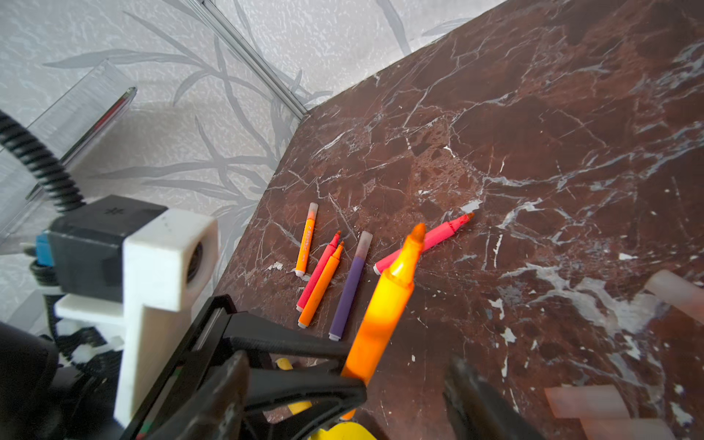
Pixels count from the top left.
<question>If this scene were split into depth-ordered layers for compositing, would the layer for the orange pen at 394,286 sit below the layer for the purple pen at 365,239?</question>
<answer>no</answer>
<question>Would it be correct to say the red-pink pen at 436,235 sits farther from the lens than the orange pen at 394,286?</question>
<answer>yes</answer>
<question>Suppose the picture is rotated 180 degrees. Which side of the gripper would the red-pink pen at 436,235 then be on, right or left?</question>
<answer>left</answer>
